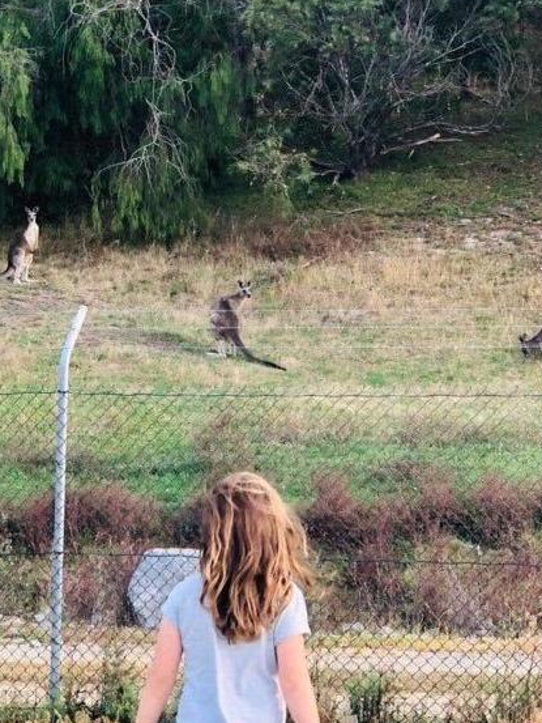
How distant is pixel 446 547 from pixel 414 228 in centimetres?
1736

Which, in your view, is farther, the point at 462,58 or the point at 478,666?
the point at 462,58

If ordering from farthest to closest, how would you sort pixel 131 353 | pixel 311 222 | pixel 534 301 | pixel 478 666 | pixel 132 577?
pixel 311 222 → pixel 534 301 → pixel 131 353 → pixel 132 577 → pixel 478 666

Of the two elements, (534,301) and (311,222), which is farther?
(311,222)

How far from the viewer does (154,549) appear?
1188 centimetres

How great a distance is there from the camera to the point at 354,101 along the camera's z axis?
3174 centimetres

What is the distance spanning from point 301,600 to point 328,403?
1321 centimetres

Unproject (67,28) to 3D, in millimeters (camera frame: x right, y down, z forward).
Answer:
(-4201, -6869, 29600)

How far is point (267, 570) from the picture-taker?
13.8 ft

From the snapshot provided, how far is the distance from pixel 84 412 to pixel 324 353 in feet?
18.3

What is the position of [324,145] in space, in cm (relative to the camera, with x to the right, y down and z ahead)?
(127, -510, 3412)

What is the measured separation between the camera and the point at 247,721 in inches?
167

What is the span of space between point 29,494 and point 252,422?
313 centimetres

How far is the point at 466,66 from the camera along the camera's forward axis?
34.1 meters

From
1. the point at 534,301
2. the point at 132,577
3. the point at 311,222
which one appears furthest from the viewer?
the point at 311,222

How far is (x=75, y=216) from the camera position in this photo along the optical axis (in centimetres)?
3073

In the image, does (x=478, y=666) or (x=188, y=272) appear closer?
(x=478, y=666)

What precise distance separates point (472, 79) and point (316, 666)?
90.3 feet

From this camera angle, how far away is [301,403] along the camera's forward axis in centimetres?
1772

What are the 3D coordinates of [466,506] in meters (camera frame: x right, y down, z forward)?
(1.84, 1.37, 13.65)

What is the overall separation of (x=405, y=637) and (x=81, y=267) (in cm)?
1904

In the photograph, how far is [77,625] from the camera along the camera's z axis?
10517 millimetres

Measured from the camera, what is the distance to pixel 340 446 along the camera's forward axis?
15789 mm
